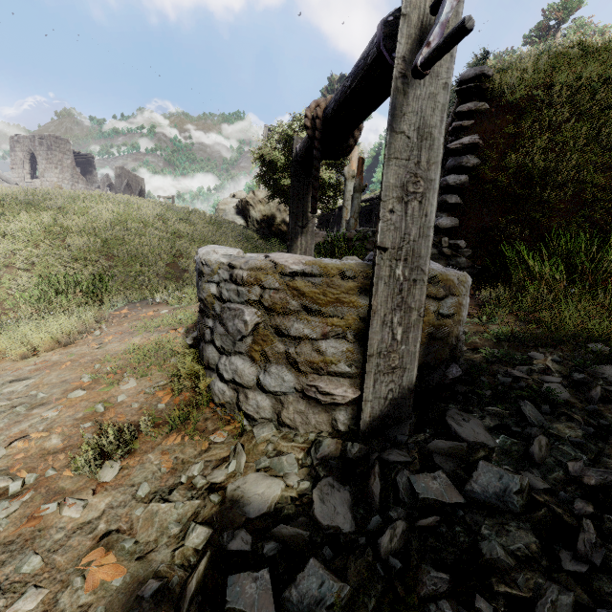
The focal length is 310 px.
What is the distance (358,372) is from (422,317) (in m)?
0.42

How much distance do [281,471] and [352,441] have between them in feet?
1.25

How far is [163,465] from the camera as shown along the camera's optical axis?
4.77 feet

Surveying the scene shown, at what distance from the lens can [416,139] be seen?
1359mm

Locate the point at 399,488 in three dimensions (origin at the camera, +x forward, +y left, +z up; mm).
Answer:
(1224, -373, -728)

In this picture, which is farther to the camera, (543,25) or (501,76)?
(543,25)

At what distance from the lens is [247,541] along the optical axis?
1.08m

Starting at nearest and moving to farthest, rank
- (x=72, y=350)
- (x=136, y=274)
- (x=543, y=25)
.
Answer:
(x=72, y=350) → (x=136, y=274) → (x=543, y=25)

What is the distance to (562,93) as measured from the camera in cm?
385

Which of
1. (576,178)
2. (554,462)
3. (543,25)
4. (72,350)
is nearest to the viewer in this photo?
(554,462)

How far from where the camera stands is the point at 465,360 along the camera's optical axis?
2.19 metres

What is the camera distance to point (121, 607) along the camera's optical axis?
94cm

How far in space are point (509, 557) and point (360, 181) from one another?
6359 mm

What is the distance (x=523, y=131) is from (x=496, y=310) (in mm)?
2786

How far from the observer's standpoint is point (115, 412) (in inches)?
76.8

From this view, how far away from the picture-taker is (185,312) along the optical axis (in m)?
3.99

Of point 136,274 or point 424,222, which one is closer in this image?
point 424,222

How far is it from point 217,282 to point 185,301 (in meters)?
3.20

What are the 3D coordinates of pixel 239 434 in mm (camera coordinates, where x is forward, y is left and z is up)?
(1655, 360, -696)

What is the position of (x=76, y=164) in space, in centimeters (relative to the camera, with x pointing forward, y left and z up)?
(3628, 2715, 1672)

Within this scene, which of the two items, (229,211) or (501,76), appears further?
(229,211)

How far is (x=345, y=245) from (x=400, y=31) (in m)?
3.22

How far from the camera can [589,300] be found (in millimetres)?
2861
